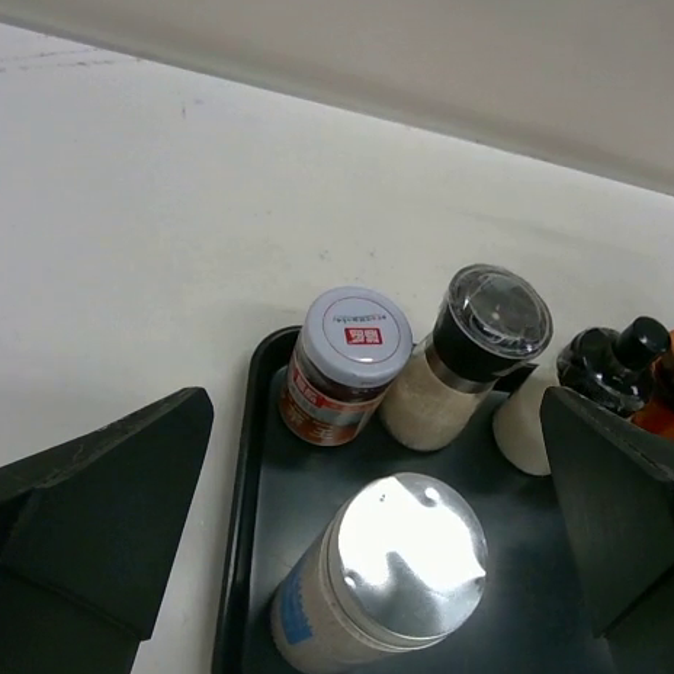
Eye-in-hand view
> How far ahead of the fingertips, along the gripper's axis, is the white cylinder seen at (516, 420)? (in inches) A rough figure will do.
5 inches.
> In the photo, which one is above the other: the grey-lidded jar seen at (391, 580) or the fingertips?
The fingertips.
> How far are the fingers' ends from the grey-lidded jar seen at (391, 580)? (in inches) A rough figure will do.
3 inches.
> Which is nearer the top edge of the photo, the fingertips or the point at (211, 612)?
The fingertips.
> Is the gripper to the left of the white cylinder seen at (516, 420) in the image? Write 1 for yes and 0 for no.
1
